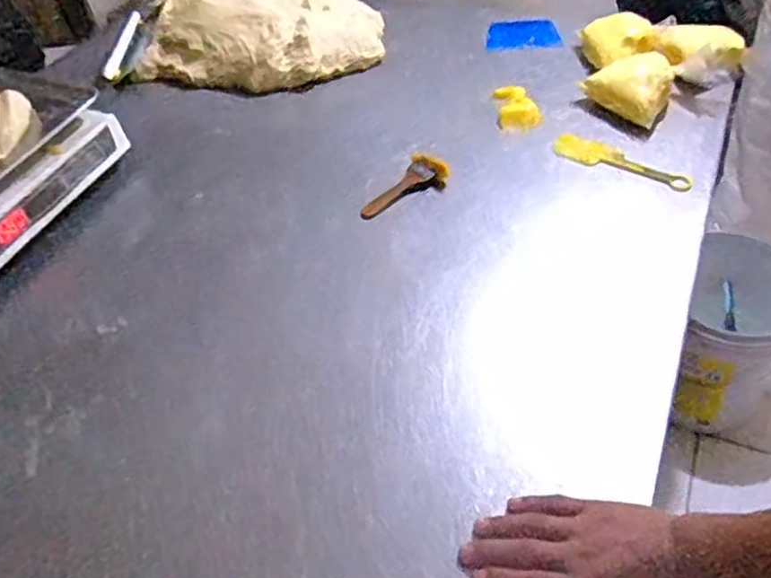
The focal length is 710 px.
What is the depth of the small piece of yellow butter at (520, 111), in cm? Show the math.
Edge pixels: (497, 113), (542, 114)
Actual size: about 6.6 cm
Size in pixels = sqrt((542 - 497)^2 + (114 - 113)^2) = 45 px
Distance from the camera = focal length * actual size / size in pixels = 710 * 6.6 / 45 = 104.1 cm
